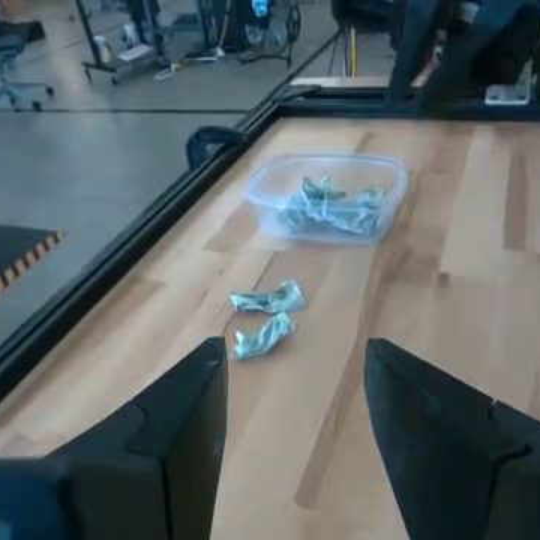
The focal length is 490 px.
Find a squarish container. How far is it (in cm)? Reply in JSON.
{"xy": [360, 173], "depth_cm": 48.9}
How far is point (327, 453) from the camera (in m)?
0.28
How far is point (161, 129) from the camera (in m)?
3.17
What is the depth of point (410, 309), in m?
0.37
